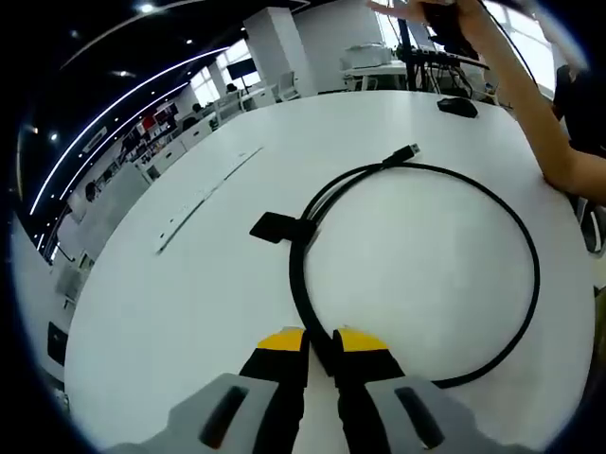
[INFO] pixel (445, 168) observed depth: 8 inches.
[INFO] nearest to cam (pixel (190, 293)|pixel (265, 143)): Pixel (190, 293).
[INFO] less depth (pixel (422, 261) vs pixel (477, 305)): Pixel (477, 305).
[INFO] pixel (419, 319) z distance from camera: 5 inches.
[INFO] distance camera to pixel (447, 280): 5 inches.
